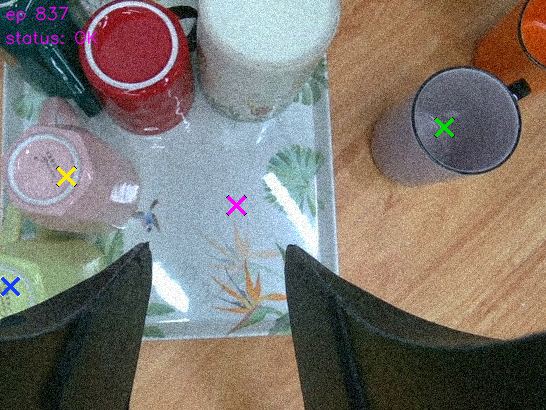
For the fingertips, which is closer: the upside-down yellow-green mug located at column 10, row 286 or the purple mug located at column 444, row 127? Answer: the upside-down yellow-green mug
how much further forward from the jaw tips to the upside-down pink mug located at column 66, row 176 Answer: 8.7 cm
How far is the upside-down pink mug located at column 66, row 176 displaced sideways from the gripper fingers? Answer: left 10.0 cm
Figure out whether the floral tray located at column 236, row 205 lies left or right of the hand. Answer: right
